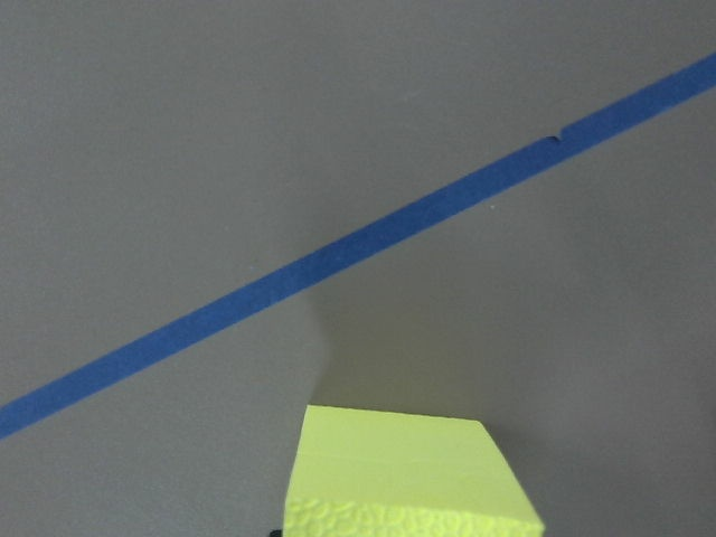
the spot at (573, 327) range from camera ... 17.8 cm.
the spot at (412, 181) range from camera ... 17.2 cm.
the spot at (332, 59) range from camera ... 16.8 cm.
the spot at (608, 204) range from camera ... 17.4 cm.
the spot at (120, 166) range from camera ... 17.0 cm.
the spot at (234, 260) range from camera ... 17.4 cm.
